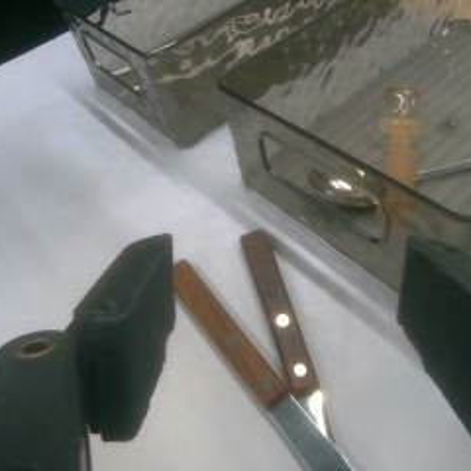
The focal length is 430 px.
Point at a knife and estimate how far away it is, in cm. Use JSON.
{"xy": [303, 377], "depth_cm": 19.3}
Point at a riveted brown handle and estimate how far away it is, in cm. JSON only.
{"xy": [260, 377], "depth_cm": 19.5}
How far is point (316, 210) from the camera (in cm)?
23.1
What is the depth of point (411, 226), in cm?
17.6
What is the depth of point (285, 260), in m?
0.246
